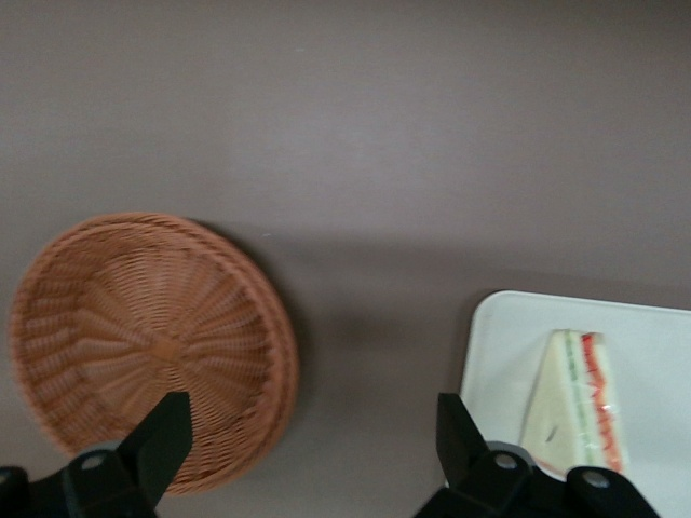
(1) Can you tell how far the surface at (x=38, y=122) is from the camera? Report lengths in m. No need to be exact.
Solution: 0.43 meters
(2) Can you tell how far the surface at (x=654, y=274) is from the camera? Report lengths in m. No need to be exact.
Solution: 0.42 meters
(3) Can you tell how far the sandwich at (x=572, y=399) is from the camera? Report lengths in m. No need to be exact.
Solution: 0.39 meters
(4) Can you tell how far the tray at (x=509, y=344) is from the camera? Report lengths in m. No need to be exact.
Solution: 0.43 meters
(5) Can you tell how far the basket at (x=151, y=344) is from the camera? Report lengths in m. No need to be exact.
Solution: 0.45 meters
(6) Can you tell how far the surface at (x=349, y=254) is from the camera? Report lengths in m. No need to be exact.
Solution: 0.43 meters
